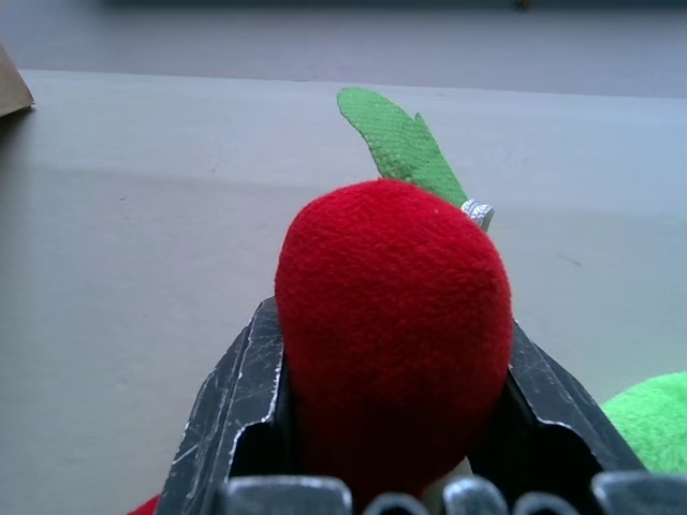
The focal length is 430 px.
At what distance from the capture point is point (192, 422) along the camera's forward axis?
0.196 feet

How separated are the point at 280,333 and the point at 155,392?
0.152 feet

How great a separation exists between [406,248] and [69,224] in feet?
0.37

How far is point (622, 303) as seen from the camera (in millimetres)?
112

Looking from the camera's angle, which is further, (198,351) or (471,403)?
(198,351)

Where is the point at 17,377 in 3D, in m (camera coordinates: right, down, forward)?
(-0.077, 0.029, 0.101)

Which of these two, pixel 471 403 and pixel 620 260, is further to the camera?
pixel 620 260

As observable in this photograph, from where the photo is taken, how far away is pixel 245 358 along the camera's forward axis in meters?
0.07

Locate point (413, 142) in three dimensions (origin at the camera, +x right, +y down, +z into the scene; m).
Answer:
(0.025, -0.038, 0.138)

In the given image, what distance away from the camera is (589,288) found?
0.12m

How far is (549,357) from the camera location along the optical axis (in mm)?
67

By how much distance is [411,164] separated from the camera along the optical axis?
127 millimetres

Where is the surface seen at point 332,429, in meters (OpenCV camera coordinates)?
(-0.001, 0.025, 0.061)

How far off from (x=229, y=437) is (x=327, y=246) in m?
0.03

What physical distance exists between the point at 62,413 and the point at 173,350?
0.089 feet

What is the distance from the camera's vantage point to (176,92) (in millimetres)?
160

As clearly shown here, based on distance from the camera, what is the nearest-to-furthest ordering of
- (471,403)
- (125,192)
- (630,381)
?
(471,403), (630,381), (125,192)

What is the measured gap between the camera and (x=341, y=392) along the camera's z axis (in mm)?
60

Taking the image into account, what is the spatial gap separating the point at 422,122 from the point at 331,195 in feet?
0.28

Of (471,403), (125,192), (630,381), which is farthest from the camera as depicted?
(125,192)

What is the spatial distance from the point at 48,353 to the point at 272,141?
8.9cm

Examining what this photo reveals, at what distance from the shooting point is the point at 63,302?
0.372 ft

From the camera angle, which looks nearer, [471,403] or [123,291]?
[471,403]
